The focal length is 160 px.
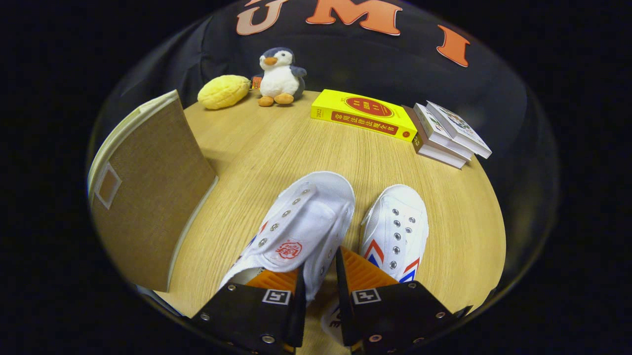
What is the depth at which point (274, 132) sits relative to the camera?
12.32 inches

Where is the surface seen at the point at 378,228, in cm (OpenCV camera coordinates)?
(5.7, 5.0, 15.1)

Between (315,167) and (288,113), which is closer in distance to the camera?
(315,167)

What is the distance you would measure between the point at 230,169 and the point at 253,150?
61 millimetres

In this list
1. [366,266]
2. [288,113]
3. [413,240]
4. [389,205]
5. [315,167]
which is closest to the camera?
[366,266]

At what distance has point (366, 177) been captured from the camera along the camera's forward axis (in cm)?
25.6

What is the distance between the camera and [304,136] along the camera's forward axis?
30.9cm

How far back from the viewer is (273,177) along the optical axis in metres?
0.239

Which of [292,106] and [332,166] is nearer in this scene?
[332,166]

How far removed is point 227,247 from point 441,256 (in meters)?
0.299

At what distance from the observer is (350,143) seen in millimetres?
307

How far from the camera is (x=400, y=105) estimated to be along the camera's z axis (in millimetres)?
505

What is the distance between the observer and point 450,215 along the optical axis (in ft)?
0.722

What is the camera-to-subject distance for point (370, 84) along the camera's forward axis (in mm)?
481

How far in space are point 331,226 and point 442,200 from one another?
0.240m

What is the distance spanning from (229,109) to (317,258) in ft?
1.630

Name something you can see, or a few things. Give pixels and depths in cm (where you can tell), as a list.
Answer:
- storage box (148, 192)
- stacked books (446, 135): 27.4 cm

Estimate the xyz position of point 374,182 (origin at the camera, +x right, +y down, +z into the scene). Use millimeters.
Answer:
(83, -4, 251)
